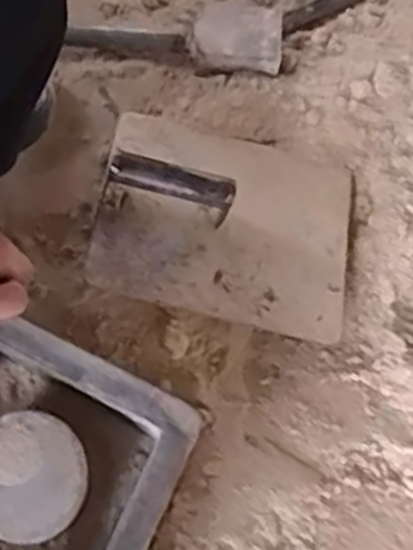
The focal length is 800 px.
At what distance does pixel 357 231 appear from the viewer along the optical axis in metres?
0.693

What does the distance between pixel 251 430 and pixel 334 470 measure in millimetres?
67

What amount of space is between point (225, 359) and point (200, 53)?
0.861 ft

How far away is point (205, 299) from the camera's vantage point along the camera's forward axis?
2.076ft

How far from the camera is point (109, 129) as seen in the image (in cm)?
71.1

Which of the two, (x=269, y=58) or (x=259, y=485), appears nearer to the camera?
(x=259, y=485)

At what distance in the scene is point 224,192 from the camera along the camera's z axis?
0.610 metres

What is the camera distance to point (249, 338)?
0.649 meters

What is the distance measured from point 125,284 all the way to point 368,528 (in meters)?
0.253

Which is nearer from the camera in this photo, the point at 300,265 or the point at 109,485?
the point at 109,485

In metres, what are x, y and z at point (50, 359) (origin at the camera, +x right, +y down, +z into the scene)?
(-0.101, 0.054, 0.515)

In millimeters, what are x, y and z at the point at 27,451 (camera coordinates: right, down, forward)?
(-110, 107, 497)

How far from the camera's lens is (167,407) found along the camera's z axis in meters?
0.515

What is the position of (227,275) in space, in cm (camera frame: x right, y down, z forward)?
(1.5, -0.1, 64.4)

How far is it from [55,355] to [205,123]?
0.883ft

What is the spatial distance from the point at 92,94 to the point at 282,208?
0.199 metres

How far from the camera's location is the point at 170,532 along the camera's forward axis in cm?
58.8

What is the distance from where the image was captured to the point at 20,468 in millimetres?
493

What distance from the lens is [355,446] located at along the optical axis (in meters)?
0.639

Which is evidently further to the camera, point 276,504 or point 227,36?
point 227,36

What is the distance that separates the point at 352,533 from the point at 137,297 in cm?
23.2

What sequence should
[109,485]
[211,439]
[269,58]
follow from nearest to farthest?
[109,485], [211,439], [269,58]

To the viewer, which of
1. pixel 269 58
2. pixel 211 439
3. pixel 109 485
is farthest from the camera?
pixel 269 58
